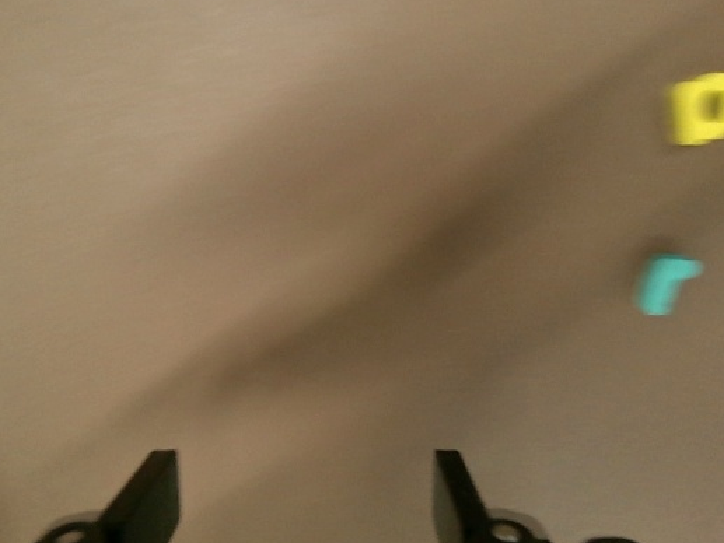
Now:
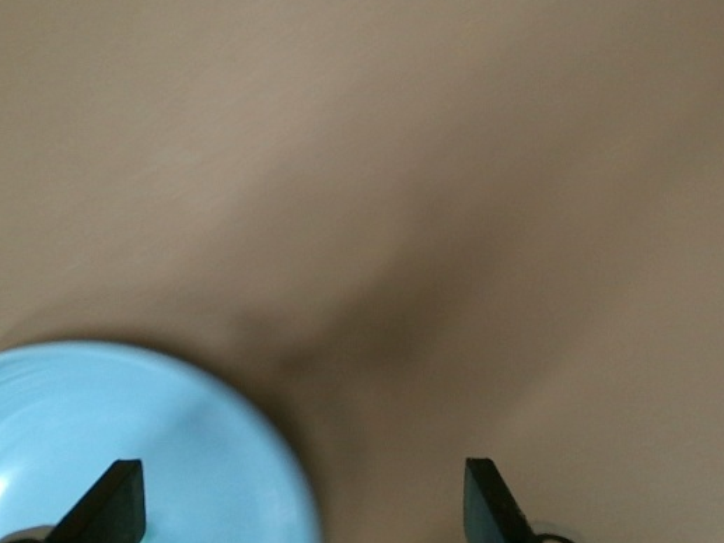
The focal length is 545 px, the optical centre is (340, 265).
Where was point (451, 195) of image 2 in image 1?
[137, 265]
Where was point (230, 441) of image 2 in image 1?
out of view
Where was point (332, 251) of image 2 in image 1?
out of view
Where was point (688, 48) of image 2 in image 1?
[452, 147]
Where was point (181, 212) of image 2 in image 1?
out of view
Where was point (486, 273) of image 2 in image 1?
[171, 357]
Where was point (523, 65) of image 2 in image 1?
[241, 129]
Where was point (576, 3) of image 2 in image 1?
[319, 67]
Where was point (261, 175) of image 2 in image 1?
out of view
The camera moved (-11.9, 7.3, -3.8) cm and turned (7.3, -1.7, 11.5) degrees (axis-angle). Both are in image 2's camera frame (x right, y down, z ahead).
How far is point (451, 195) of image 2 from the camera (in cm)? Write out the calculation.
Same point in image 1: (137, 265)
Lens distortion: small
Corrected for the turn = (137, 265) rotated by (-7.3, 1.7, -11.5) degrees = (164, 373)
Disparity in x = 164 - 451 = -287 px
Pixels from centre = 164 - 340 = -176 px
Depth = (focal length × move right - pixels from centre × move ahead) / disparity = (545 × (-11.9) - (-176) × (-3.8)) / (-287) = (-6485.5 - 668.8) / (-287) = -7154.3 / (-287) = 24.9 cm
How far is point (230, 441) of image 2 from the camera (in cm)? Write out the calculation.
Same point in image 1: out of view, so can't triangulate
Depth by eye ≈ 24.1 cm
